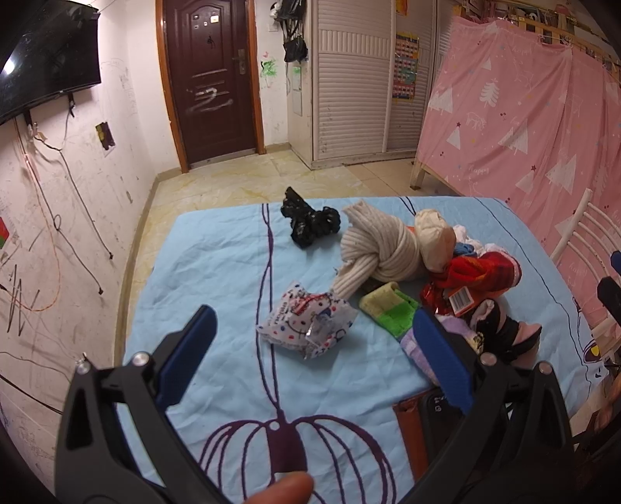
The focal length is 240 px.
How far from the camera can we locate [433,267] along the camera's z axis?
0.196 m

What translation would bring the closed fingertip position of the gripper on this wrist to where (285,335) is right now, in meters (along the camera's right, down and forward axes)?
(-0.022, 0.034, 0.040)

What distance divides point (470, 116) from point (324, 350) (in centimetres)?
166.1

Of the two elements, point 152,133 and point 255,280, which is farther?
point 152,133

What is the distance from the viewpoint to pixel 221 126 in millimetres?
2038

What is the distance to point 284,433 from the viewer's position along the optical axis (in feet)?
0.426

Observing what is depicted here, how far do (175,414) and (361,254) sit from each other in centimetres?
21.6

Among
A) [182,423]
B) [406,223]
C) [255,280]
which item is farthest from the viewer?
[406,223]

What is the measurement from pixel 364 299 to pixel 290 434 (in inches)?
5.11

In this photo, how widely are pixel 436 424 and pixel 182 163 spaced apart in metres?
2.572

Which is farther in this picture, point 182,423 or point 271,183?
point 271,183

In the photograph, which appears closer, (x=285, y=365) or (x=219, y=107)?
(x=285, y=365)

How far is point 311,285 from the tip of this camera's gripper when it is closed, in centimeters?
10.3

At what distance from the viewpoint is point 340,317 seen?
17.9cm

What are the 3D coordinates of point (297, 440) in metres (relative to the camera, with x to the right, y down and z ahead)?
(-0.012, 0.137, 0.126)

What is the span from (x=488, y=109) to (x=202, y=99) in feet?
7.657

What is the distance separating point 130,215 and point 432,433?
183.8cm

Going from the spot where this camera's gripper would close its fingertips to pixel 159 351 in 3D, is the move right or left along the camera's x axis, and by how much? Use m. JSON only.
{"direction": "left", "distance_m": 0.056}

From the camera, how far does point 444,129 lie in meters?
1.348

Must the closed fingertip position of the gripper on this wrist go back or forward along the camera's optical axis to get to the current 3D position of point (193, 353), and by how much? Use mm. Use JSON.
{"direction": "back", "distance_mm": 49}

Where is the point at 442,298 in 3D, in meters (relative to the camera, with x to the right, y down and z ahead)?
(0.121, 0.051, 0.200)

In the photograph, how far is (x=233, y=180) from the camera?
1964mm

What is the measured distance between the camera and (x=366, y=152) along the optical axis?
2146 millimetres

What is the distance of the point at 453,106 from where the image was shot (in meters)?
1.219

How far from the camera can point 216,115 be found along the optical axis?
6.370 feet

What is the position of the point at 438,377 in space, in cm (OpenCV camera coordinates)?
(5.0, 5.4, 7.6)

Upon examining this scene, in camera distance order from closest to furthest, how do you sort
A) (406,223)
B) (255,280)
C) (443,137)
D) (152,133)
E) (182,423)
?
(182,423) < (255,280) < (406,223) < (443,137) < (152,133)
